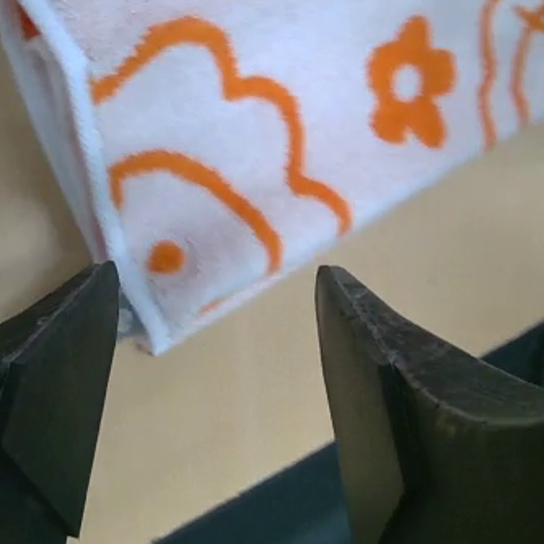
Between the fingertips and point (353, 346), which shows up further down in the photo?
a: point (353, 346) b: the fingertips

a

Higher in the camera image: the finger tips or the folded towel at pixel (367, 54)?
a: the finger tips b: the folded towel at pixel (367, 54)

b

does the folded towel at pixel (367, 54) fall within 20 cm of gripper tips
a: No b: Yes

b

